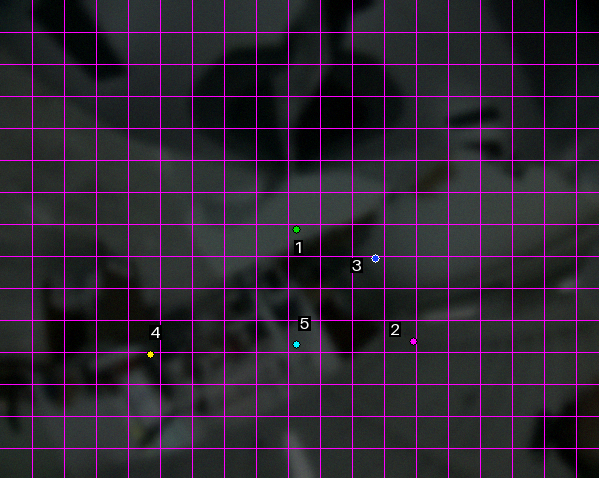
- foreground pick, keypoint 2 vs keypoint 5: Keypoint 2.
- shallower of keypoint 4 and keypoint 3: Keypoint 4.
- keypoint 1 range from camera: 1.22 m.
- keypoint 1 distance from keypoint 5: 4.32 m.
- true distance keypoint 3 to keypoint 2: 2.66 m.
